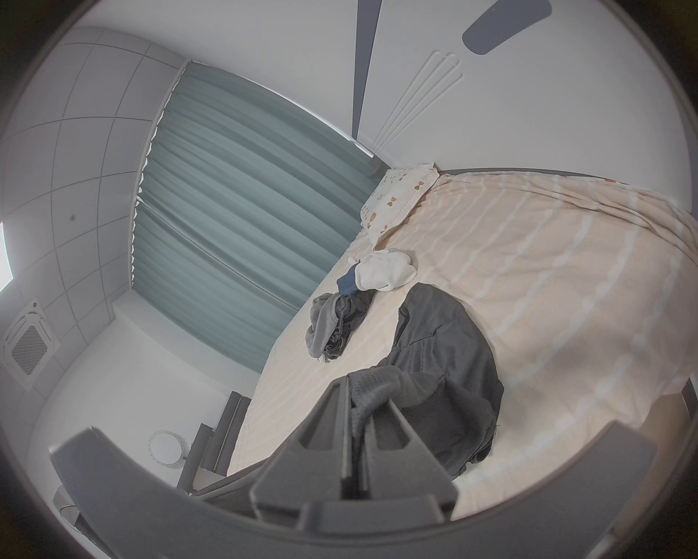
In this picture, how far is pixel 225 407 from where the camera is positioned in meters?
2.074

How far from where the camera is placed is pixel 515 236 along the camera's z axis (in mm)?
262

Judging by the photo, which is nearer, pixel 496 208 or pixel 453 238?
pixel 496 208

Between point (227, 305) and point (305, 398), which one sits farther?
point (227, 305)

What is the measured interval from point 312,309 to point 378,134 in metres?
0.815

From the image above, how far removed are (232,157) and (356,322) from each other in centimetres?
182.4

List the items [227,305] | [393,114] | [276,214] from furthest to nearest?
[227,305]
[276,214]
[393,114]

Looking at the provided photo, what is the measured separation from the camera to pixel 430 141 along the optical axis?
47.5 cm

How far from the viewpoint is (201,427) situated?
5.388 ft

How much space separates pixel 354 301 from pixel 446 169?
567mm

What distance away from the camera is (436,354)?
26.1cm

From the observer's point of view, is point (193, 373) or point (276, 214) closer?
point (276, 214)

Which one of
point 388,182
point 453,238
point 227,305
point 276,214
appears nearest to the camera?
point 453,238

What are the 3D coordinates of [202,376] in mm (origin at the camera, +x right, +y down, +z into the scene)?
(-2153, 1416, 2166)

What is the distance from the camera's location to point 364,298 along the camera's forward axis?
0.607 m

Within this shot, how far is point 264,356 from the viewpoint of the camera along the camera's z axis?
256.5 centimetres

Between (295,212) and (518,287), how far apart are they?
5.623 feet

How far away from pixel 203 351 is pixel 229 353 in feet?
1.434

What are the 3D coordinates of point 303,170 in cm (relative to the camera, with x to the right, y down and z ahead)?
(-38.5, -94.7, 146.6)

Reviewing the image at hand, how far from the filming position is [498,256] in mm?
281

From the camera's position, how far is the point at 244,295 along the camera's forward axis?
6.729 feet

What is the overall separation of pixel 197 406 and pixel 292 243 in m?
2.730

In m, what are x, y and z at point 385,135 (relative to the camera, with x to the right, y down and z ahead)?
(0.162, -0.620, 0.684)
